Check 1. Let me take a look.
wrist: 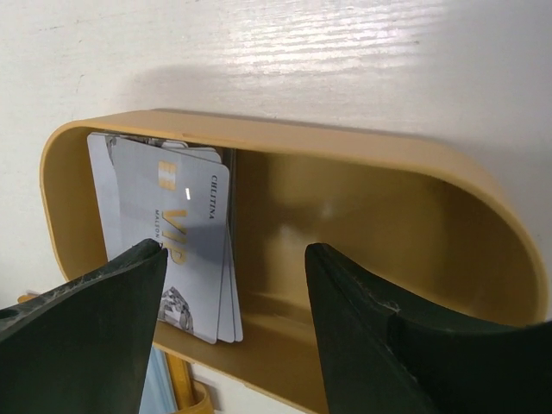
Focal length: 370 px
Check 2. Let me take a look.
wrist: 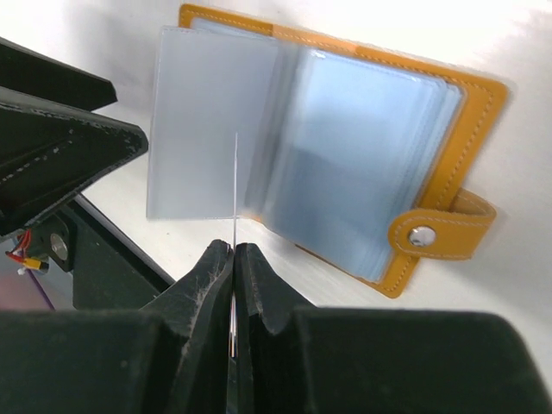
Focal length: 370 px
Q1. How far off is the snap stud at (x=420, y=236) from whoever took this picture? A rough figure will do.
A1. About 144 mm.

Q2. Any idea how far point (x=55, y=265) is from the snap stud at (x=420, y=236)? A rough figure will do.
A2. Roughly 403 mm in a straight line.

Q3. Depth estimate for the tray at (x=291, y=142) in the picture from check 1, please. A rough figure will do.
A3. Roughly 118 mm.

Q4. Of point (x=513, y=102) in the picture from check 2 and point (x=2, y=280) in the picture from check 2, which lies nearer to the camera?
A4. The closer one is point (x=513, y=102) in the picture from check 2.

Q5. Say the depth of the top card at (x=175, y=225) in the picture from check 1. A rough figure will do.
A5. About 150 mm.

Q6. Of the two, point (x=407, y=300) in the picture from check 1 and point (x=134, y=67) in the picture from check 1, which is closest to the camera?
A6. Point (x=407, y=300) in the picture from check 1 is nearer.

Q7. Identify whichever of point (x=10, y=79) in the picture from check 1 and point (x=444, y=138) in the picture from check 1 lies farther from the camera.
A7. Point (x=10, y=79) in the picture from check 1 is further away.

